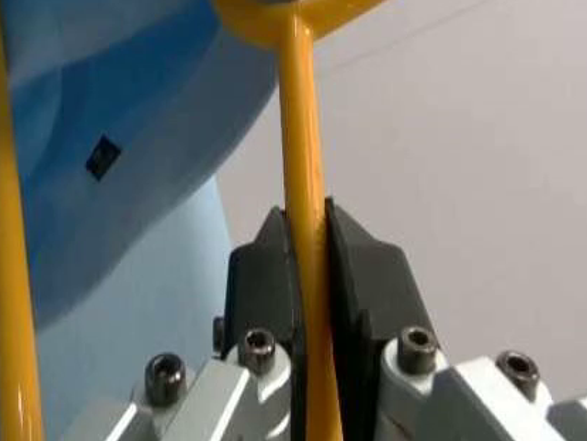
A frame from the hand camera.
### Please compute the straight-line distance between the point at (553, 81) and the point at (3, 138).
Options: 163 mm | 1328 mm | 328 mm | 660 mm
660 mm

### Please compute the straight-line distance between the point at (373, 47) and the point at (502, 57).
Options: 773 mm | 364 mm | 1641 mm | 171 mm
171 mm

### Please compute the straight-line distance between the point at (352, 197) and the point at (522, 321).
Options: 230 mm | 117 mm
230 mm

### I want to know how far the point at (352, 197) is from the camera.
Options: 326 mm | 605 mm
605 mm

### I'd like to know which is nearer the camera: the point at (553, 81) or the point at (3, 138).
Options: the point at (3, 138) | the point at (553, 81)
the point at (3, 138)

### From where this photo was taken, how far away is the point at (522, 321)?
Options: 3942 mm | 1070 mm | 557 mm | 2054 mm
557 mm

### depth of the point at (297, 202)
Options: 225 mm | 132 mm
132 mm

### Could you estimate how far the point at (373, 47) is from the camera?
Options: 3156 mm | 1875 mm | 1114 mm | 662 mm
662 mm

